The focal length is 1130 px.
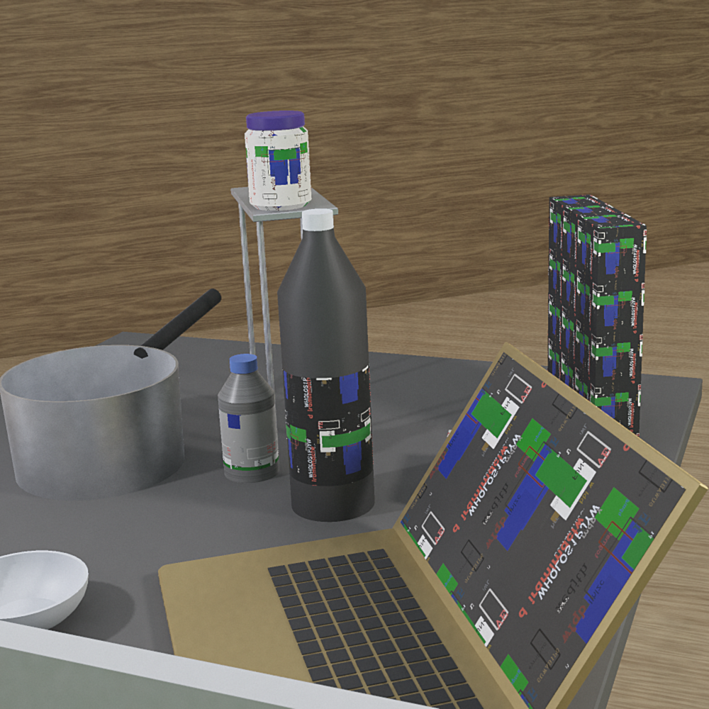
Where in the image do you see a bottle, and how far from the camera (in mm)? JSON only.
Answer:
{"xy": [248, 423], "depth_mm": 1226}

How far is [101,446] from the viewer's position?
120.6 centimetres

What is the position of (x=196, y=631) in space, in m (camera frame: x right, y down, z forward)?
(-0.131, 0.231, 0.938)

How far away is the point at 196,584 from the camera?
101.3cm

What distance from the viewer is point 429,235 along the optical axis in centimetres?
474.0

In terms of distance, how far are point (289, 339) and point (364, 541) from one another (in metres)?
0.208

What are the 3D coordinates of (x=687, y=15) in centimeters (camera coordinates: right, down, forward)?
(143.4, -145.8, 485.3)

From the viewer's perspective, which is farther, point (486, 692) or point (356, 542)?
point (356, 542)

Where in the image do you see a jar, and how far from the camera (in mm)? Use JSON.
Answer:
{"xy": [278, 160], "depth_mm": 1216}

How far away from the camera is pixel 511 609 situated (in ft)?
2.873

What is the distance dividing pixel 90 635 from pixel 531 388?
0.437 m

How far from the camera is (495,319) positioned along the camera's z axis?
177.21 inches

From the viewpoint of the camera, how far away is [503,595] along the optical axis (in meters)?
0.893

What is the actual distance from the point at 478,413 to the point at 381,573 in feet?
0.574

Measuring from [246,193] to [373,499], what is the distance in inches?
16.33

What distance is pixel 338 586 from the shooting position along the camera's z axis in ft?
3.273

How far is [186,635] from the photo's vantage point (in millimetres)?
933

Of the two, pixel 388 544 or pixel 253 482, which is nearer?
pixel 388 544
